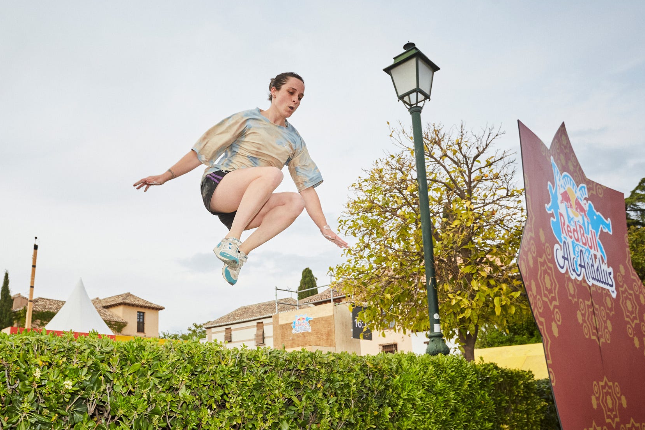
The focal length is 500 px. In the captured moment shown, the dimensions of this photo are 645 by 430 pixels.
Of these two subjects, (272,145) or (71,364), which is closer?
(71,364)

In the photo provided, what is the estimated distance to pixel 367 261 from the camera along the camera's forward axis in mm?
9744

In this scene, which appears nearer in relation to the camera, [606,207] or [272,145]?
[272,145]

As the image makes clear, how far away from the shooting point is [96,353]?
270 cm

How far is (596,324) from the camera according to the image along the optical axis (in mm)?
7651

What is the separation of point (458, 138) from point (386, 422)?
7.10m

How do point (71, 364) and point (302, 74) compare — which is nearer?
point (71, 364)

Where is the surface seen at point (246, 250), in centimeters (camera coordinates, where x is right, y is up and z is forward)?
(-89, -42, 573)

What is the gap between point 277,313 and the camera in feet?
109

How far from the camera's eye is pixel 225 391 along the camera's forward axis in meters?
3.28

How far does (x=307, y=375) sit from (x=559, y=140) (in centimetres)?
648

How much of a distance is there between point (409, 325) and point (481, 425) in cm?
455

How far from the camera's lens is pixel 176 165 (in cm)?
585

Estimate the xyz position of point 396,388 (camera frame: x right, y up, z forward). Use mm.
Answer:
(702, -1649, 4732)

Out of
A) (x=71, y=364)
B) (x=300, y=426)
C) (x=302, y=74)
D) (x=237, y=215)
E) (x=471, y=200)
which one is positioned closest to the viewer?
(x=71, y=364)

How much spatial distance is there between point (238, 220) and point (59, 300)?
32.5m

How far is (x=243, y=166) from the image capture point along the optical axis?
19.5 feet

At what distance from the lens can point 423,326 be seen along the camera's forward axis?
979 centimetres

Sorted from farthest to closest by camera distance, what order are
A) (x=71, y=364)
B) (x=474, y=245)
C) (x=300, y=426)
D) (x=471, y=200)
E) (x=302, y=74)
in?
1. (x=471, y=200)
2. (x=474, y=245)
3. (x=302, y=74)
4. (x=300, y=426)
5. (x=71, y=364)

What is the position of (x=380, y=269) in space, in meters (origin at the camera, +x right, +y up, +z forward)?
(1.11, -1.07, 9.67)

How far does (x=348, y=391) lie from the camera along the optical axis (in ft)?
13.7

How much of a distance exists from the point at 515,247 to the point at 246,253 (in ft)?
17.9

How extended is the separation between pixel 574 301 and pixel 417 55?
409 centimetres
